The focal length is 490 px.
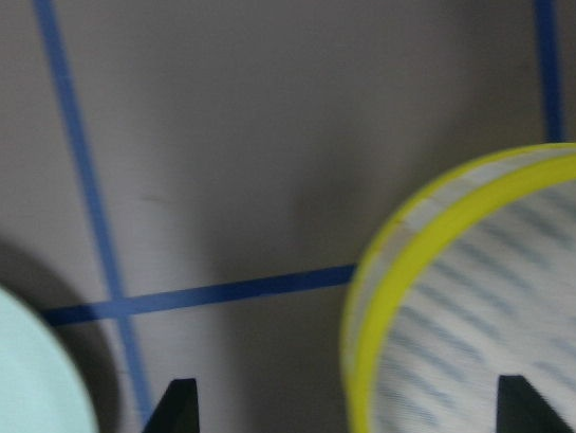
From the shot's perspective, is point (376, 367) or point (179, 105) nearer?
point (376, 367)

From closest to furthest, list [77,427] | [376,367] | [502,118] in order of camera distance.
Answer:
[376,367]
[502,118]
[77,427]

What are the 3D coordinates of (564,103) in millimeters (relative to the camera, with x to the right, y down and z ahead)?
(140, -57, 241)

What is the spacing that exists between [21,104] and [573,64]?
0.915 ft

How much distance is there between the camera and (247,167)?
0.831ft

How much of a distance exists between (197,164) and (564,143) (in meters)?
0.184

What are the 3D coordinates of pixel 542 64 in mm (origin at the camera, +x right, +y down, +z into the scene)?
(127, -76, 238)

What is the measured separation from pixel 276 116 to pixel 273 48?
3.4cm

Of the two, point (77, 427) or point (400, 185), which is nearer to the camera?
point (400, 185)

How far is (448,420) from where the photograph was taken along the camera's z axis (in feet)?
0.744

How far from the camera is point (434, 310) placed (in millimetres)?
220

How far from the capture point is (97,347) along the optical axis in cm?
27.4

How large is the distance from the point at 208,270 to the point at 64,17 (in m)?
0.145

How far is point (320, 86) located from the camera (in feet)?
0.802

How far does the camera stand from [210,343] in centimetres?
27.2

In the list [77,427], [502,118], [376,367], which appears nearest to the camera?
[376,367]

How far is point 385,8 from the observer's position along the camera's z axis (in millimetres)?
236

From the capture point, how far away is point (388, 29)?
23.8 cm

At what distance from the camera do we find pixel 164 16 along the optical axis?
24.2cm

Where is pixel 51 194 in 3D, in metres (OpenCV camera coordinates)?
(-0.123, -0.012, 0.260)

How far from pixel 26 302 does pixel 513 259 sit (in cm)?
25.0

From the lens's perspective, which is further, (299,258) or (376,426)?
(299,258)

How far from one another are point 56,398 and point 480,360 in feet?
0.732
